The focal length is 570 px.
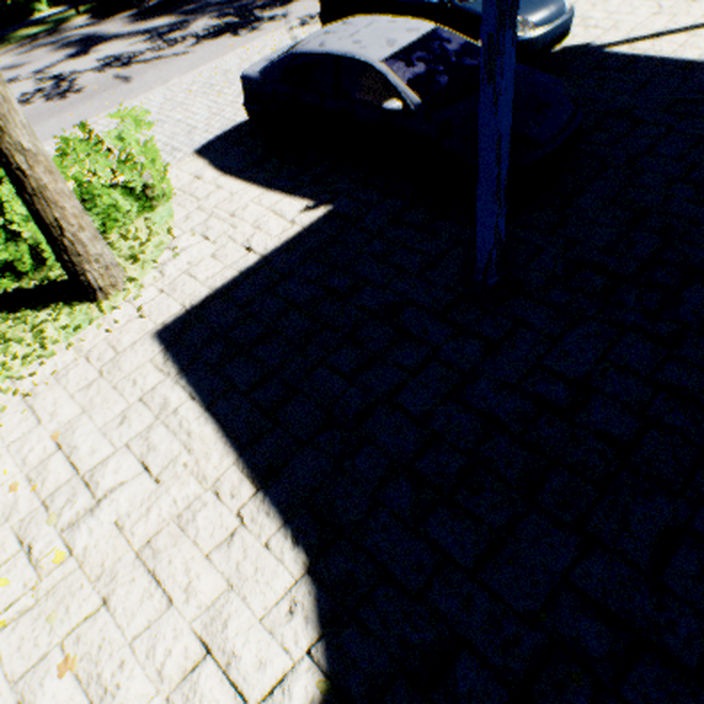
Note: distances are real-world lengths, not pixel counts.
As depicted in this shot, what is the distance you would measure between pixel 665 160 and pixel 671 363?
3.41 meters

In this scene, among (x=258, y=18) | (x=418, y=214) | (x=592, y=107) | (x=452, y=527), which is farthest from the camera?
(x=258, y=18)

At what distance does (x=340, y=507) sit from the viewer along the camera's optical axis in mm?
4607

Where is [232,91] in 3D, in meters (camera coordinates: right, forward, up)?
(-2.45, 10.84, 5.28)

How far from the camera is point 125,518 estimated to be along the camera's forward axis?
472cm

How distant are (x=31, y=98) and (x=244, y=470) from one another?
12.6 metres

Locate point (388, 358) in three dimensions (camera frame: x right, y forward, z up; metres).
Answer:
(0.32, 5.60, -0.03)

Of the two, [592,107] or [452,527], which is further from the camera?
[592,107]

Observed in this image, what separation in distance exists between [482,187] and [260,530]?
3.54 metres

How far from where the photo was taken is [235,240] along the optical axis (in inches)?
287

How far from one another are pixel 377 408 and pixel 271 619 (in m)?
1.93

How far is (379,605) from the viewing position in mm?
4099

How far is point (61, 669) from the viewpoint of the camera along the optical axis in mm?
3976

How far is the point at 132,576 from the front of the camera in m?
4.38

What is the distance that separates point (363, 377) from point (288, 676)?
2510 millimetres

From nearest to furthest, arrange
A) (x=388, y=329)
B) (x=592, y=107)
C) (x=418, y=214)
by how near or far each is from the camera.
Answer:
(x=388, y=329), (x=418, y=214), (x=592, y=107)

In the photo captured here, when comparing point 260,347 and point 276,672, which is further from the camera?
point 260,347

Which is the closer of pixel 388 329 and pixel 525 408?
pixel 525 408

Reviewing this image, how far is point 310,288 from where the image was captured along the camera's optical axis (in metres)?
6.45

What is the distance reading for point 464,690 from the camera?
3.73 metres

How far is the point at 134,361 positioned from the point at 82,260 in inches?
59.1

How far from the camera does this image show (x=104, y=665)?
398 centimetres

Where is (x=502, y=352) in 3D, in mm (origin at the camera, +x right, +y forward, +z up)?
(1352, 5500, 22)
